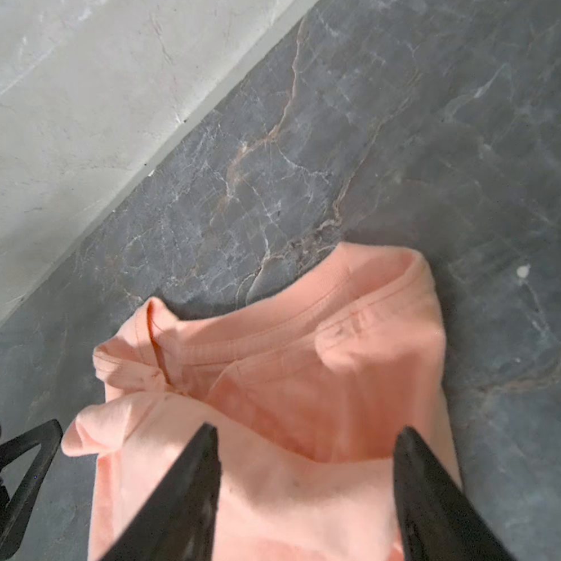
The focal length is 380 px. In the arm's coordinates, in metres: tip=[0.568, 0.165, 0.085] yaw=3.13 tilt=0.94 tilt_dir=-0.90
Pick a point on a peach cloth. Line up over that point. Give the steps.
Peach cloth: at (310, 373)
Spot straight below the gripper: (409, 401)
Offset right in the image ~ -0.049 m
Offset up in the image ~ 0.004 m
Image right, in the arm's axes = (cos(yaw), sin(yaw)) = (cos(3.13), sin(3.13)) = (-1.000, 0.012)
Image up, in the arm's axes = (-sin(yaw), cos(yaw)) = (-0.012, -1.000)
Move = offset right * image right + offset up * image up = -0.049 * (-1.000, 0.012) + 0.004 * (-0.012, -1.000) = (0.049, -0.005) m
Target = tip + move = (0.568, 0.165) + (0.049, -0.005) = (0.617, 0.160) m
Distance to move = sqrt(0.049**2 + (-0.005)**2) = 0.049 m
Lined up already (within 0.02 m)? 0.049 >= 0.02, so no
